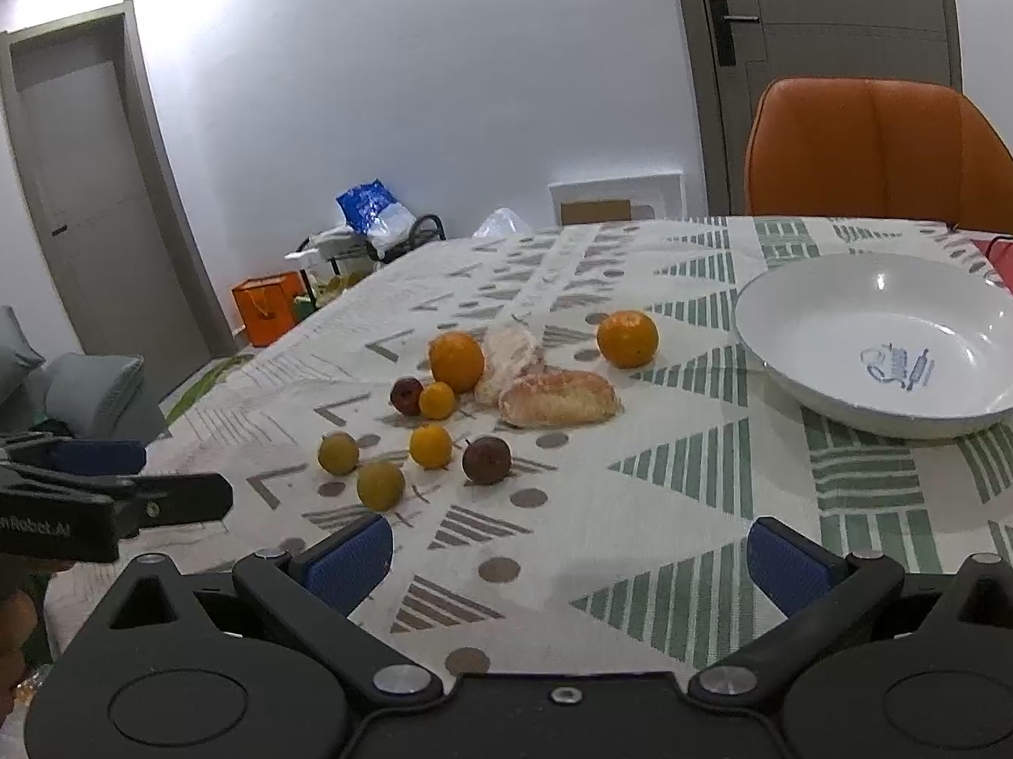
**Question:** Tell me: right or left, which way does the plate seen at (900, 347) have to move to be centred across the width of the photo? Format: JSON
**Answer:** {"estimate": "left"}

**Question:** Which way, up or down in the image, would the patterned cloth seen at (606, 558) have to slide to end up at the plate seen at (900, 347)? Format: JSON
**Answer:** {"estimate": "up"}

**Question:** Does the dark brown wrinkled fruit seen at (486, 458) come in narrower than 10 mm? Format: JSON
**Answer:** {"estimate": false}

